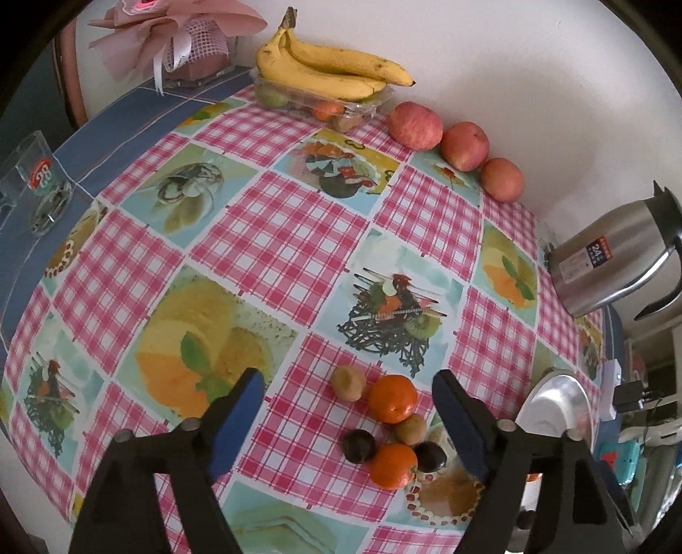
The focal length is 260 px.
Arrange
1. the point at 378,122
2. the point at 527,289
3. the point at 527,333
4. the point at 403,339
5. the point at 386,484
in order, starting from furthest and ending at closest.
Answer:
the point at 378,122
the point at 527,289
the point at 527,333
the point at 403,339
the point at 386,484

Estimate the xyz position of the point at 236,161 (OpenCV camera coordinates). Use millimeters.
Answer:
(-119, -151, 239)

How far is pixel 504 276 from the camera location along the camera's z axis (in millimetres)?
279

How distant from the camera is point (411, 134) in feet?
0.961

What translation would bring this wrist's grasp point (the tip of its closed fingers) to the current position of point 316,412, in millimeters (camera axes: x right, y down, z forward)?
(-22, 48, 50)

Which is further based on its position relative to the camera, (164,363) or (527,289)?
(527,289)

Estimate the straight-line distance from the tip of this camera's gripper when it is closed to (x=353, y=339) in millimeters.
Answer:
77

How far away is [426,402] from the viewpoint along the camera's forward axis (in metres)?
0.204

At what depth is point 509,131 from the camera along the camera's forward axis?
0.286 m

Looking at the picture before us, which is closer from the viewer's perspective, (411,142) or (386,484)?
(386,484)

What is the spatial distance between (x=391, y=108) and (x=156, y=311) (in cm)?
42.6

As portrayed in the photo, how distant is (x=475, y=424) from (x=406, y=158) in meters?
0.337

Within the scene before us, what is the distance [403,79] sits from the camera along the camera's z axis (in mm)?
252

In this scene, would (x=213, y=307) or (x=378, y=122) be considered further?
(x=378, y=122)

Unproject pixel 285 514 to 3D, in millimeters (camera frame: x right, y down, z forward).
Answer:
(-45, 160, 143)

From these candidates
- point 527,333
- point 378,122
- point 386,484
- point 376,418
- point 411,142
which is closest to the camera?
point 386,484

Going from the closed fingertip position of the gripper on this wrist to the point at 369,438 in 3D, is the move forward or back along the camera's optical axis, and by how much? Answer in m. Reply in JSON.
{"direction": "forward", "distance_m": 0.034}

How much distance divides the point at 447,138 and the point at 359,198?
195 mm

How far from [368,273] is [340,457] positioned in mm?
156

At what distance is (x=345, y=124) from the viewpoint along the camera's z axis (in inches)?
11.26

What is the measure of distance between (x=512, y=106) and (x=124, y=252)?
52.1 centimetres

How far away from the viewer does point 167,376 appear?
0.517 feet

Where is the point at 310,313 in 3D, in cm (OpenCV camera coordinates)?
(-2.8, 1.0, 20.6)

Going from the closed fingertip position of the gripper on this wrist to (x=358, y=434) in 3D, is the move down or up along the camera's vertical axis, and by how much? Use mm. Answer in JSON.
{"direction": "down", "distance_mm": 59}

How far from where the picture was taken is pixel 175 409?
151mm

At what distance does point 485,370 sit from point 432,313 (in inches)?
3.27

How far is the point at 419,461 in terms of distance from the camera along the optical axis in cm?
17.0
